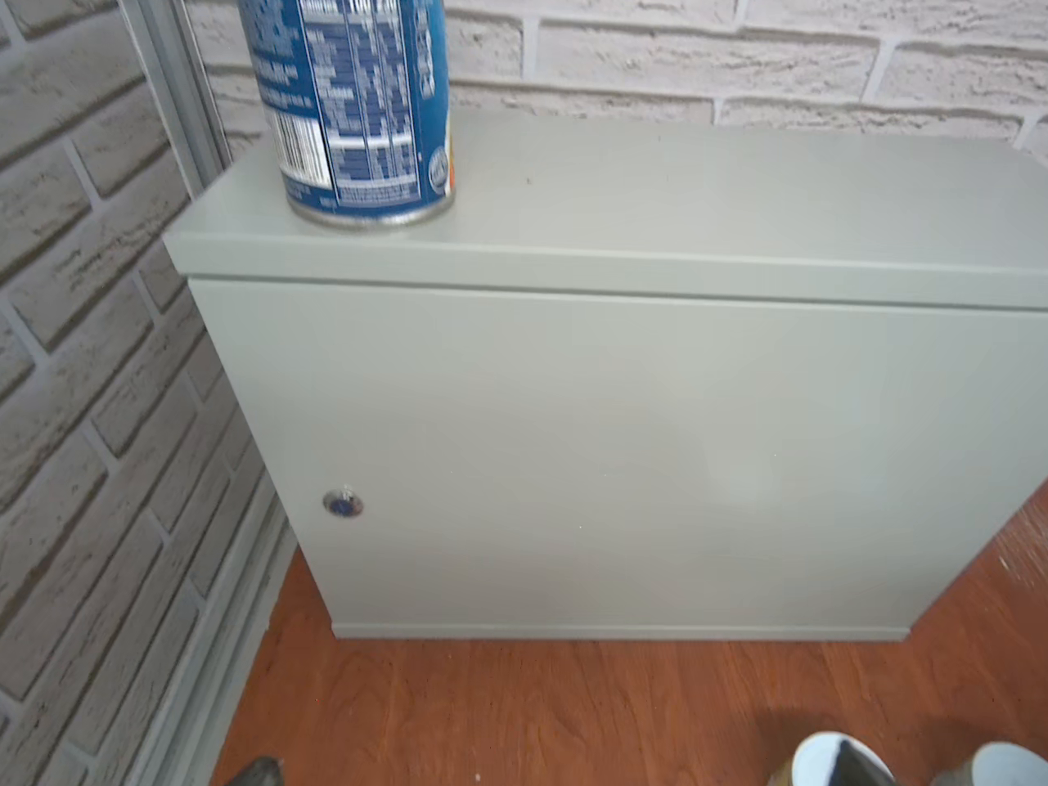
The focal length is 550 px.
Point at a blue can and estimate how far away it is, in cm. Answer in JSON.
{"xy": [340, 15], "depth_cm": 20.9}
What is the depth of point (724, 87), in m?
0.505
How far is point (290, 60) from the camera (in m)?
0.218
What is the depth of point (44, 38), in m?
0.359
